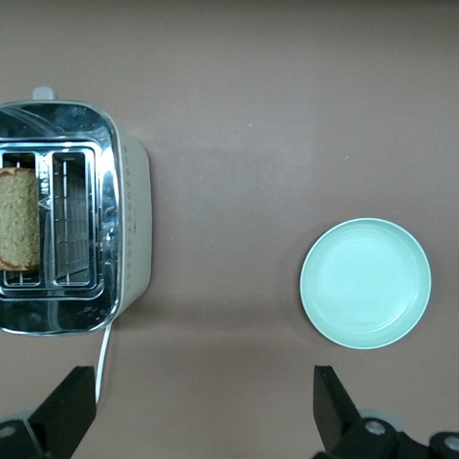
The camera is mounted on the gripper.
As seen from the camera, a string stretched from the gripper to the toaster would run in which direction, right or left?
Left.
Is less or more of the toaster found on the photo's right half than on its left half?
Less.
